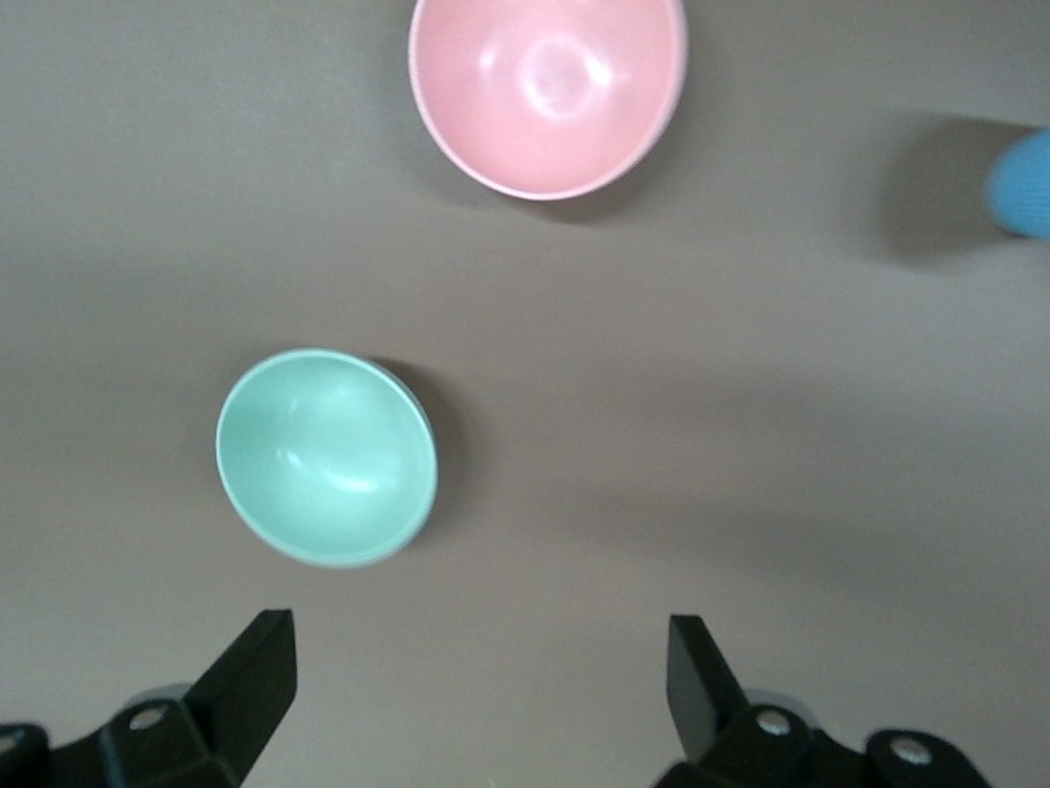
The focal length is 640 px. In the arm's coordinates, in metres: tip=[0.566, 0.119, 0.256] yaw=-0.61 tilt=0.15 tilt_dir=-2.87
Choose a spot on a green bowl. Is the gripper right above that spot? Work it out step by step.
Green bowl: at (325, 455)
Where the gripper would land: (545, 398)
Gap right in the picture ~ -0.150 m
Gap up in the picture ~ -0.040 m
Picture right, in the arm's axes = (cos(yaw), sin(yaw)) = (cos(-0.61), sin(-0.61)) = (0.820, -0.573)
Picture up, in the arm's axes = (-sin(yaw), cos(yaw)) = (0.573, 0.820)
Move = gap right * picture right + gap up * picture up = -0.150 * (0.820, -0.573) + (-0.040) * (0.573, 0.820) = (-0.146, 0.053) m
Target = tip + move = (0.566, 0.119) + (-0.146, 0.053) = (0.420, 0.172) m
Length of the move = sqrt((-0.146)**2 + 0.053**2) = 0.155 m
Lined up (within 0.02 m)? 0.155 >= 0.02, so no
